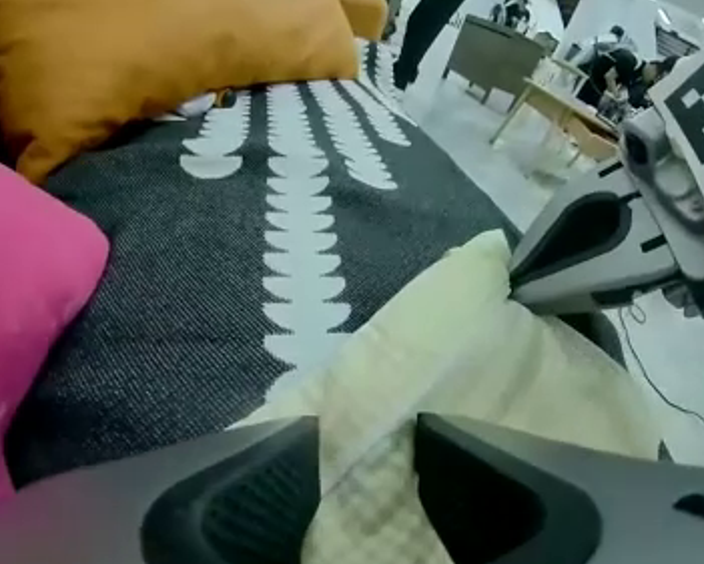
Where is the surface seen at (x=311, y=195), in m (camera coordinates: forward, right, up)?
(0.213, -0.030, 0.063)

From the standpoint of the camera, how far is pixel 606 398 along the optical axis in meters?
0.135

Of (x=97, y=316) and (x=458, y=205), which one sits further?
(x=458, y=205)

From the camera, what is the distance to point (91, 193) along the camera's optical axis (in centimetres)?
16.8

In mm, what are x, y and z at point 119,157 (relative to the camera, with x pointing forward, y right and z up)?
(188, -177, 92)

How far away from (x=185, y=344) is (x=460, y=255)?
159 millimetres

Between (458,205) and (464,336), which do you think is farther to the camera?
(458,205)

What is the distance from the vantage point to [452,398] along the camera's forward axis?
11.8 cm

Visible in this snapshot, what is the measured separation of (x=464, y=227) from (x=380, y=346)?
162 mm

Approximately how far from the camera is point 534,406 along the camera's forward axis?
0.128m

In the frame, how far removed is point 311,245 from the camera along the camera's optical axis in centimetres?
18.7

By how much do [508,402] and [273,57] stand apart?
0.409 m

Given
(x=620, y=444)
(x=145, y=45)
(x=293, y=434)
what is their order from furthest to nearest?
(x=145, y=45), (x=620, y=444), (x=293, y=434)

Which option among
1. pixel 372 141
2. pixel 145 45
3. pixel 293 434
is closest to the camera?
pixel 293 434

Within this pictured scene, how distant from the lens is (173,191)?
185 millimetres

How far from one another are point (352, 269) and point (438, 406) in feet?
0.315

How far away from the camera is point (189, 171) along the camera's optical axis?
0.197 meters

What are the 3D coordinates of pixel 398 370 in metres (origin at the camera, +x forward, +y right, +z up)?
(0.119, 0.018, -0.036)

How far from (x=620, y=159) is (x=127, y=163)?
0.336 meters

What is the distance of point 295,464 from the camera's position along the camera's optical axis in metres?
0.080

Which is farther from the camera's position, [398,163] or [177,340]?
[398,163]

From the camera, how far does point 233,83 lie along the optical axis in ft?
0.948

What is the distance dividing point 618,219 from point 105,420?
28.3 cm
